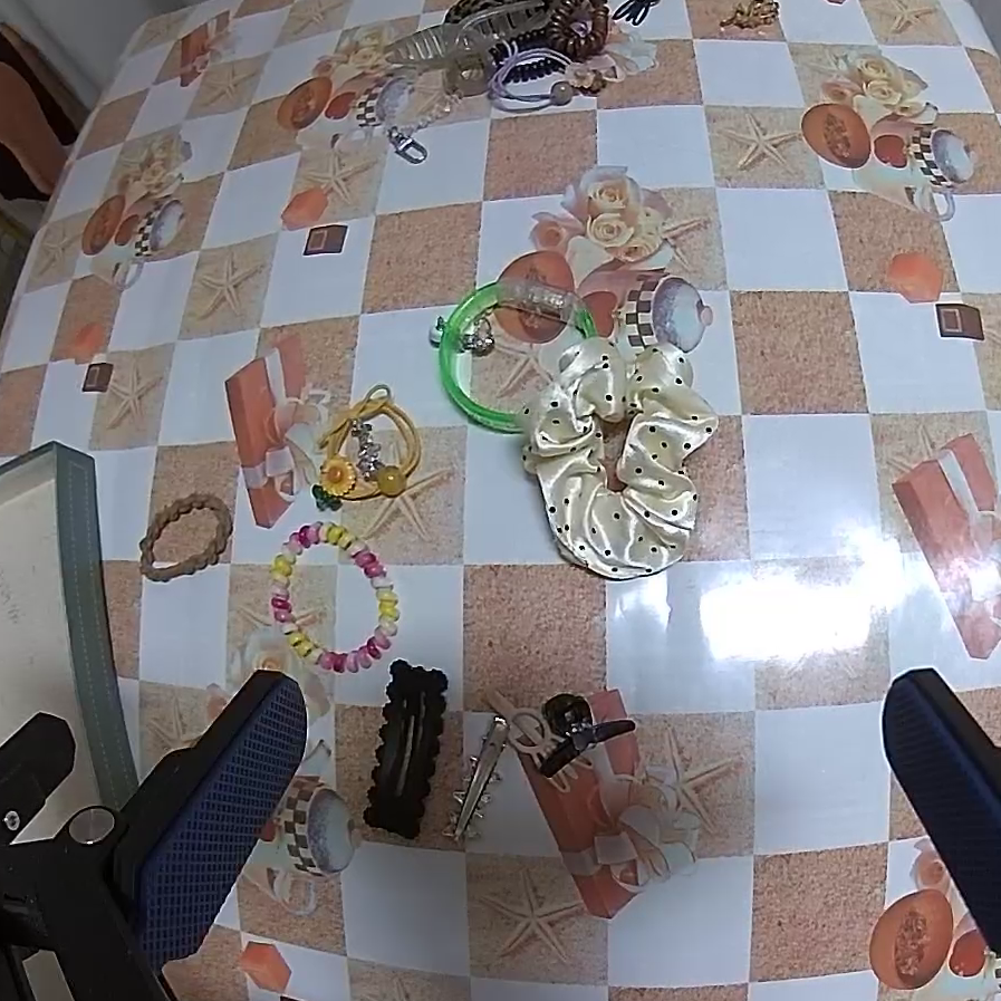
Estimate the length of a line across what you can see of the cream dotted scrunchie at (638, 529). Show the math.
Actual size: about 6.4 cm
Edges: (524, 449), (681, 465)
Apparent size = sqrt((681 - 524)^2 + (465 - 449)^2) = 158 px
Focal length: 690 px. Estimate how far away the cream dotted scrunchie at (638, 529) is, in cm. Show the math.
Distance = focal length * actual size / apparent size = 690 * 6.4 / 158 = 27.9 cm
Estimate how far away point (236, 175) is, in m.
0.39
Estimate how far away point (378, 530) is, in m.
0.32
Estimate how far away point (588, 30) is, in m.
0.37
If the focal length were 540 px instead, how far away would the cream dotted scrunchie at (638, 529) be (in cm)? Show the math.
Distance = focal length * actual size / apparent size = 540 * 6.4 / 158 = 21.9 cm
